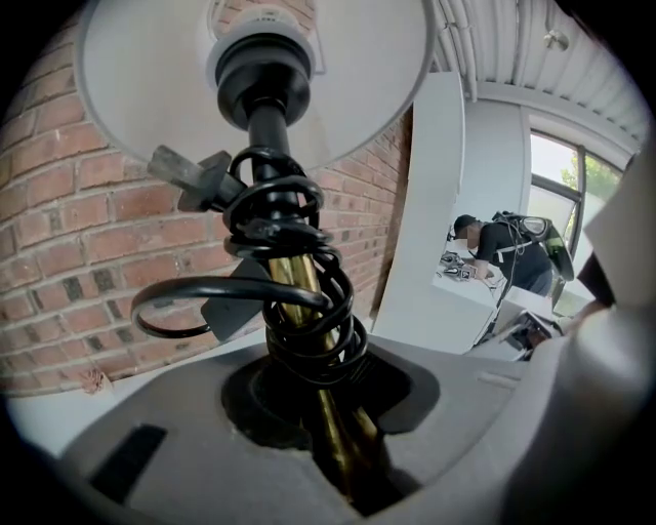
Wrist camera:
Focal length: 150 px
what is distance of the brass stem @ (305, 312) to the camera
7.2 cm
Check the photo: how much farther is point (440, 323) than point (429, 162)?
12.0 cm
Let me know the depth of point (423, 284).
76.2 cm
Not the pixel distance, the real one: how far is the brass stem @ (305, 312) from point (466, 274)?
105.3 cm
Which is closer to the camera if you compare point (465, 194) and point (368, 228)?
point (368, 228)
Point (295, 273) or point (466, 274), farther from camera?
point (466, 274)
